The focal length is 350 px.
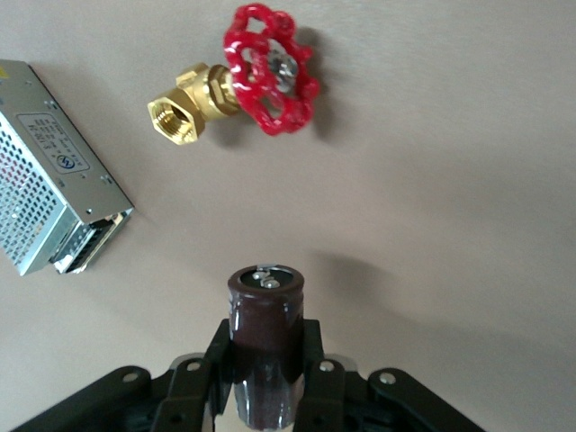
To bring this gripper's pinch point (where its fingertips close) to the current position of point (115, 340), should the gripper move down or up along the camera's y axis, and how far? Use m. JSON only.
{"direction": "down", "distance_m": 0.042}

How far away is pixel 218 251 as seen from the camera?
219 mm

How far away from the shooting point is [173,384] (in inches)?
4.20

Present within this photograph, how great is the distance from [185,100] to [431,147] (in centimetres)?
11.0

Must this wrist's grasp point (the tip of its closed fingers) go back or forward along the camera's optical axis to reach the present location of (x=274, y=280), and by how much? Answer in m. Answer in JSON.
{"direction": "back", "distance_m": 0.025}

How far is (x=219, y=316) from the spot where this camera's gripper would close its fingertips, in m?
0.082

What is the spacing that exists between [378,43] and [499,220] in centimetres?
9.1

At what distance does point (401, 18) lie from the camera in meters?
0.140

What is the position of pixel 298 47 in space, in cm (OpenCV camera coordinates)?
(0.3, -7.2, 14.5)

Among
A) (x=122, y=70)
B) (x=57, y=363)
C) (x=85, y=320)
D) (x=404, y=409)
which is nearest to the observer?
(x=404, y=409)

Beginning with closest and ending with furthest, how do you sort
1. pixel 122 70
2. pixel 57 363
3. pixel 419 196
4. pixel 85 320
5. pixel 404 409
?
pixel 404 409, pixel 419 196, pixel 122 70, pixel 85 320, pixel 57 363

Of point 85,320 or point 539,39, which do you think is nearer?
point 539,39

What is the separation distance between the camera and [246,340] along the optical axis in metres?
0.132

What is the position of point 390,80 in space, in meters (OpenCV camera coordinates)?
(0.043, -0.060, 0.149)

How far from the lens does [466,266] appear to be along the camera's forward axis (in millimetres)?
159

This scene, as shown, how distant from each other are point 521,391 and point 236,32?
20.1 centimetres

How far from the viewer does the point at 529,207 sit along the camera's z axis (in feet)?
0.464

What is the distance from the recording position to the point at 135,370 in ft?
0.367

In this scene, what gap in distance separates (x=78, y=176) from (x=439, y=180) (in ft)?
0.698

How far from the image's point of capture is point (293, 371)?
0.455ft

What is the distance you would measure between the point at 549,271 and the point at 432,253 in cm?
4.6

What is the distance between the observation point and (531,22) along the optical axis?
0.407 feet

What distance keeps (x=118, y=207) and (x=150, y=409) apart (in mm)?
159

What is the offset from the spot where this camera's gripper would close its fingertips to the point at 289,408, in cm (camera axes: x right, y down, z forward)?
(1.0, 1.5, -2.2)

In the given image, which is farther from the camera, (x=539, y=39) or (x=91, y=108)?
(x=91, y=108)

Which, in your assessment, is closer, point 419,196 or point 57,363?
point 419,196

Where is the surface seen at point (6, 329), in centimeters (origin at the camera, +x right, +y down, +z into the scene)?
(-31.5, 12.2, 38.4)
